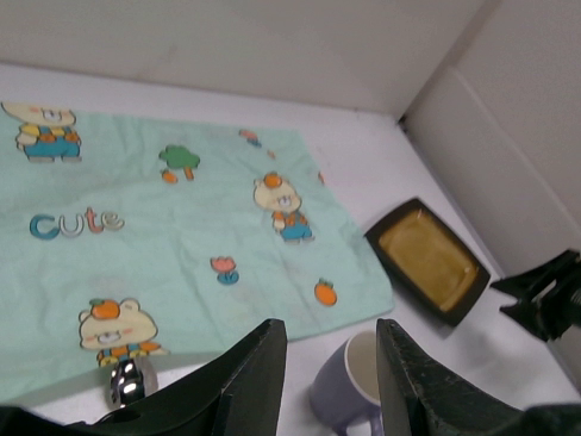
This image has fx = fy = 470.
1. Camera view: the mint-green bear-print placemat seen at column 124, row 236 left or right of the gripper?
left
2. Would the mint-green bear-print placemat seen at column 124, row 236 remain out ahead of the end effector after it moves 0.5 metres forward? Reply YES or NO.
NO.
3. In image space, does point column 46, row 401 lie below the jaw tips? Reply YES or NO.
YES.
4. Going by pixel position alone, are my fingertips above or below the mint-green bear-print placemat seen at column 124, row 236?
Below.
